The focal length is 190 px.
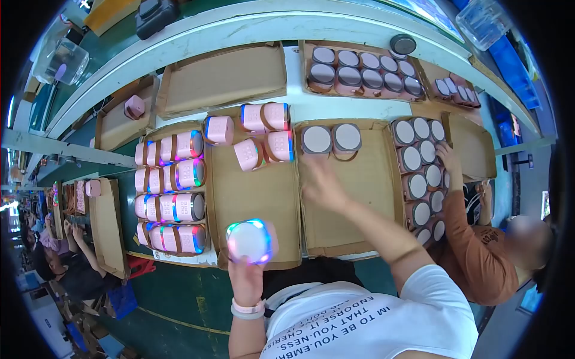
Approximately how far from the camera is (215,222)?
0.58 meters

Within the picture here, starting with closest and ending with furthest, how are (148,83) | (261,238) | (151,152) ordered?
(261,238) < (151,152) < (148,83)

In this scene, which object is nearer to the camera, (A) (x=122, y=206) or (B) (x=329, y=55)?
(B) (x=329, y=55)

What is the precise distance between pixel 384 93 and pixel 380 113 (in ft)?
0.29

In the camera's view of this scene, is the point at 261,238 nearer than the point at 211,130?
Yes

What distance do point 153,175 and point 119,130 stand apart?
1.121ft

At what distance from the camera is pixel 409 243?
1.038 feet

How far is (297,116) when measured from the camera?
0.59 meters

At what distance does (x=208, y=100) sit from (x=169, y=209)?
401 millimetres

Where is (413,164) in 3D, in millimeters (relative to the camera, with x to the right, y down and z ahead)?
(448, -72, 507)

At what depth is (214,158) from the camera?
0.60 meters

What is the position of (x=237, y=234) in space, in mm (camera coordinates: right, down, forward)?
(-86, 96, 343)

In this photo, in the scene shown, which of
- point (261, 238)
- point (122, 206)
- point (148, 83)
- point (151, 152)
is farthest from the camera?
point (122, 206)

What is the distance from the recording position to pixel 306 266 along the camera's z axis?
21.32 inches

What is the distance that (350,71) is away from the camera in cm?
51.8

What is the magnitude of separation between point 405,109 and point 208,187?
79.9 cm

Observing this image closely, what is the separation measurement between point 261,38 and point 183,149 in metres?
0.47

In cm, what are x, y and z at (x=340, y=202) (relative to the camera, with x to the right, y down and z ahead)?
(12.3, 3.5, 37.3)

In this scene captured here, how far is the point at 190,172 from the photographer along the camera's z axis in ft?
1.69

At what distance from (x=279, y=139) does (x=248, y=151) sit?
94 mm

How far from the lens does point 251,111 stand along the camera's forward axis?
0.52 meters

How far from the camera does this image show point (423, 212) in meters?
0.50

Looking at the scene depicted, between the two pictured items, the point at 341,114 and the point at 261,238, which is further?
the point at 341,114
